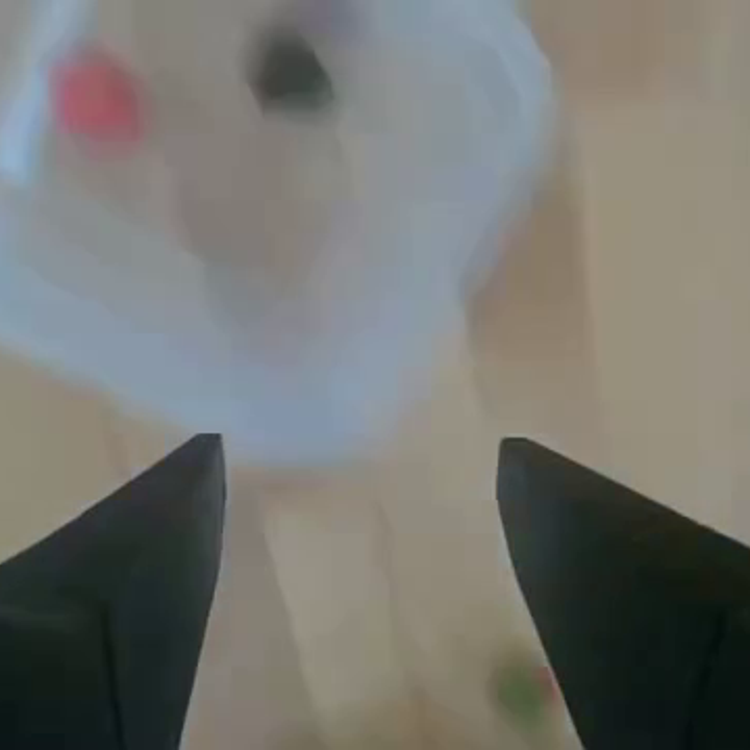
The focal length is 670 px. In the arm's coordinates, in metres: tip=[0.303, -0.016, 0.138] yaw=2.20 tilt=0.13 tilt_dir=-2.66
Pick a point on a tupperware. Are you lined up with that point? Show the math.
Tupperware: pixel (132, 209)
Going straight down, the gripper lands at: (320, 332)
Gap right in the picture ≈ -0.067 m
Gap up in the picture ≈ 0.045 m
Picture right, in the arm's axes = (cos(yaw), sin(yaw)) = (cos(2.20), sin(2.20)) = (-0.589, 0.808)
Picture up, in the arm's axes = (-sin(yaw), cos(yaw)) = (-0.808, -0.589)
Move = gap right · picture right + gap up · picture up = -0.067 · (-0.589, 0.808) + 0.045 · (-0.808, -0.589) = (0.003, -0.081) m
Target = tip + move = (0.303, -0.016) + (0.003, -0.081) = (0.306, -0.097) m
Length of the move = √(0.003² + (-0.081)²) = 0.081 m
Lined up (within 0.02 m)? 0.081 ≥ 0.02, so no
